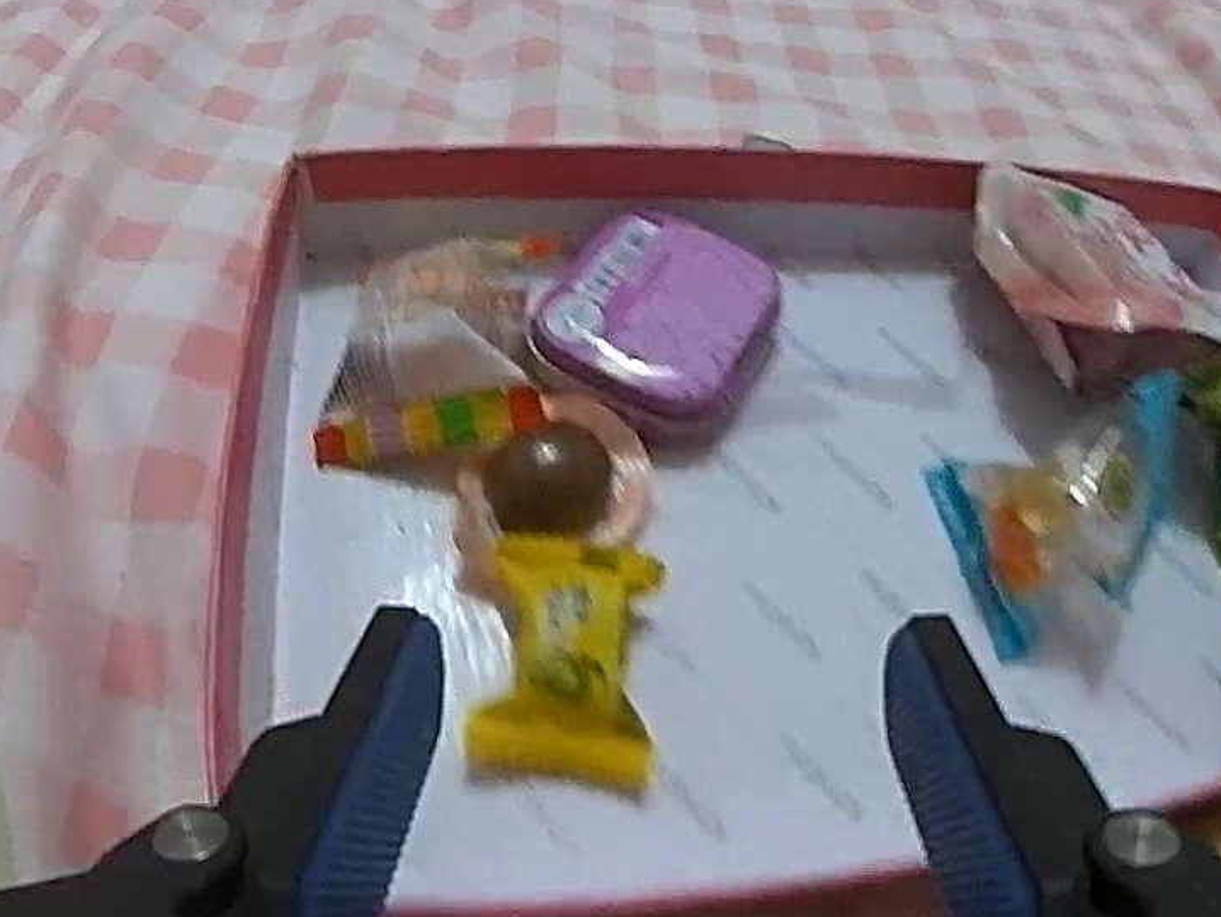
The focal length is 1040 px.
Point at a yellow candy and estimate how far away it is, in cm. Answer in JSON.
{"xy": [562, 720], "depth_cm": 17.1}
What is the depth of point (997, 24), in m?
0.434
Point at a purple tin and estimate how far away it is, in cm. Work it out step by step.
Position in the image: (657, 320)
Opposite edges: (573, 262), (752, 376)
Size in pixels = sqrt((752 - 573)^2 + (376 - 262)^2) = 212 px
Actual size: about 4.9 cm
Distance from the camera = focal length * actual size / size in pixels = 1040 * 4.9 / 212 = 24.0 cm
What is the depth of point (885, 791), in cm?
18.2
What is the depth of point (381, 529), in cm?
20.3
